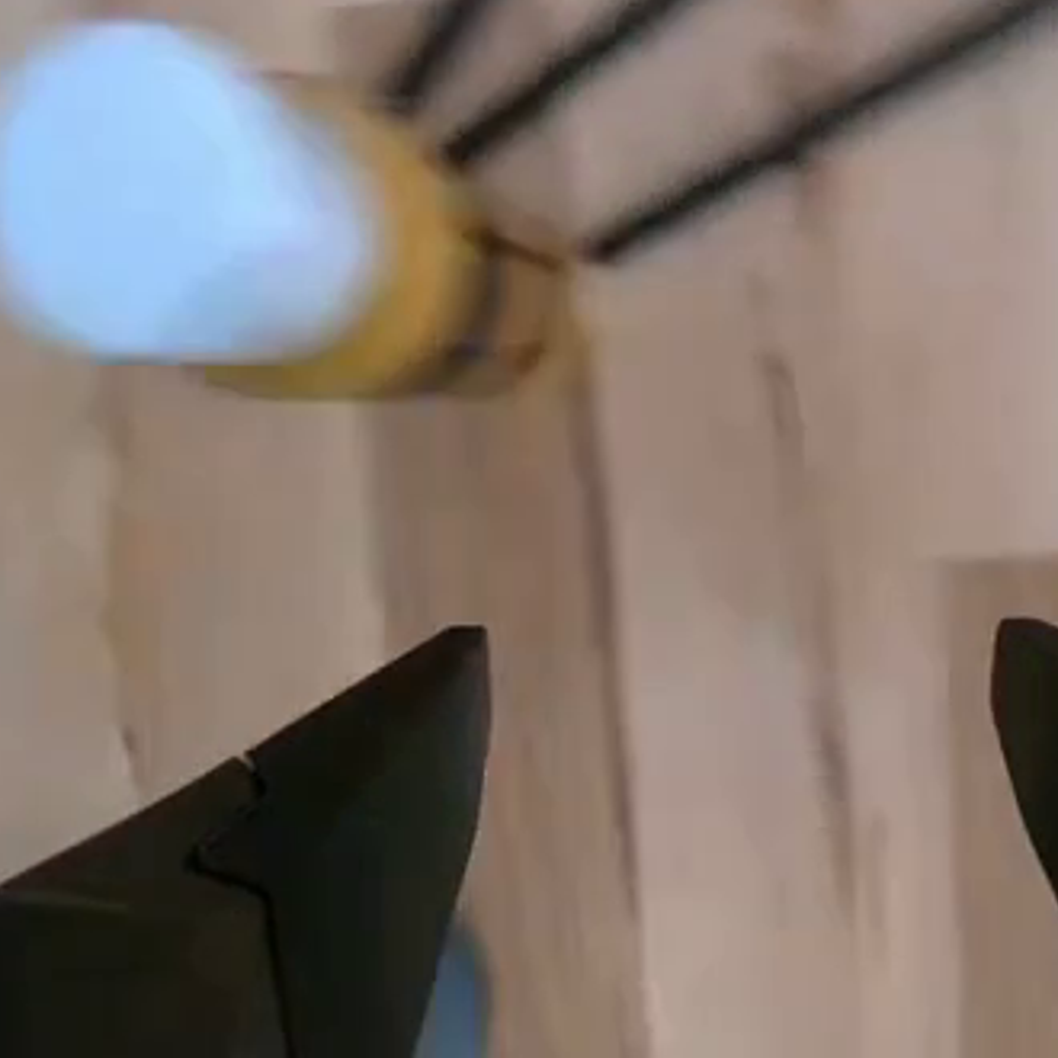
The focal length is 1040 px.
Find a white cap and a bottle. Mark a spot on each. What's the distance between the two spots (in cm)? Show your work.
White cap: pixel (168, 203), depth ≈ 8.6 cm
Bottle: pixel (226, 226), depth ≈ 8.6 cm
Difference across the image ≈ 0.5 cm
Depth difference = 8.6 - 8.6 = 0.0 cm
Total distance = √(difference across the image² + depth difference²) = √(0.5² + 0.0²) = 0.5 cm
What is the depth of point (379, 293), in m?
0.106
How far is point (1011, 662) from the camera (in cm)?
10.2
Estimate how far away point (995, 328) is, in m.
0.173
